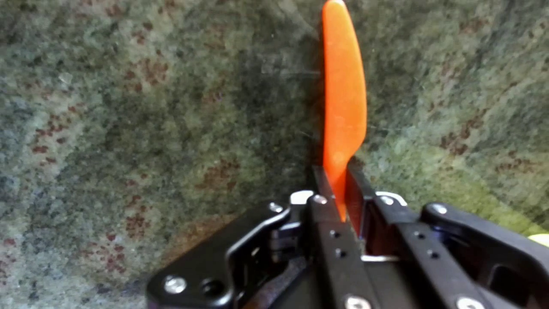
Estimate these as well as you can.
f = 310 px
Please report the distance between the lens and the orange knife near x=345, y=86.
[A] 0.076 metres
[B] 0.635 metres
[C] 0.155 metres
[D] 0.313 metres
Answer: C
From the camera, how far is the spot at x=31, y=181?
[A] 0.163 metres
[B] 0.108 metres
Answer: A
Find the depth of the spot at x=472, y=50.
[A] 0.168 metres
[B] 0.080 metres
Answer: A
